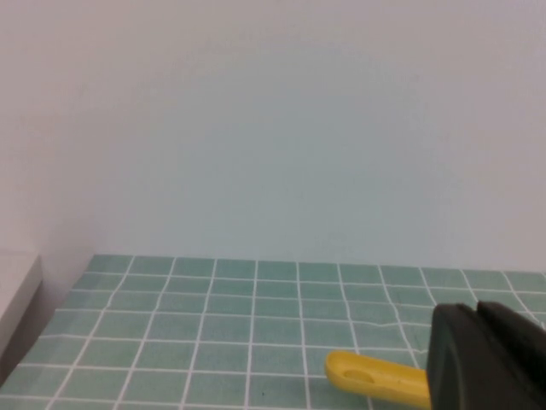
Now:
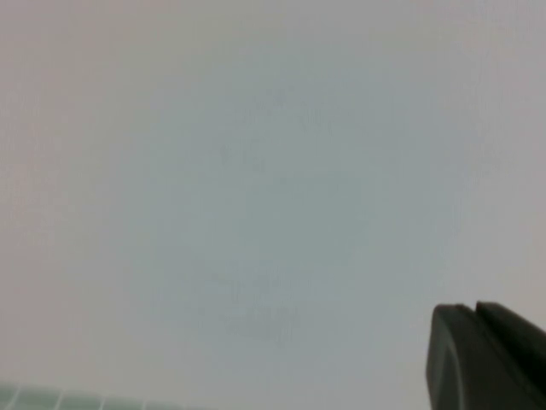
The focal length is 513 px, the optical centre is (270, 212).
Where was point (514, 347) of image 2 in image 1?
on the gripper
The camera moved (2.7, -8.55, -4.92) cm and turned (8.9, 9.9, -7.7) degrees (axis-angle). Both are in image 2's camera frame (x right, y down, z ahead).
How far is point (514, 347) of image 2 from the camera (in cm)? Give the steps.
In image 1: it moves with the camera, so can't triangulate
Depth ≈ 9.2 cm
